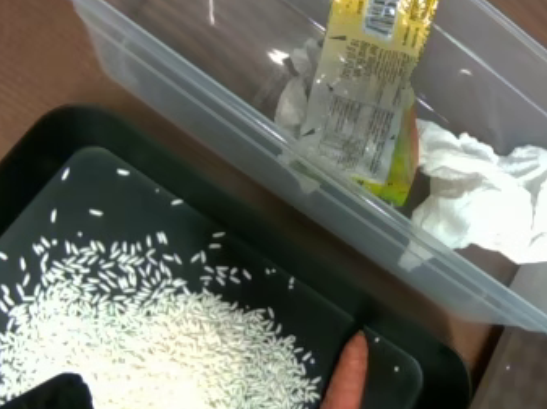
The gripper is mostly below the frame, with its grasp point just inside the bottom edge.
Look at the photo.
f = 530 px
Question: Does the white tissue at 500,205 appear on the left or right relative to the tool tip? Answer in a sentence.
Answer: In the photo, the white tissue at 500,205 is found to the right of the gripper.

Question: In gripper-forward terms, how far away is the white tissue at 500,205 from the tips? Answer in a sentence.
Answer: Looking down the gripper's axis, the fingertips are behind the white tissue at 500,205 by 20.5 cm.

